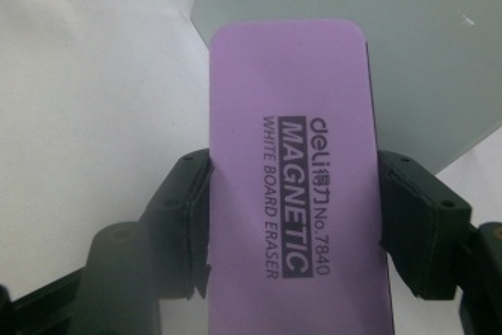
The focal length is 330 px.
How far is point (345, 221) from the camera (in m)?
0.080
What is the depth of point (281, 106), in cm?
8.6
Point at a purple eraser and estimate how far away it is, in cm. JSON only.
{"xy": [297, 282], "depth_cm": 7.8}
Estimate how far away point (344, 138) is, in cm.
8.4
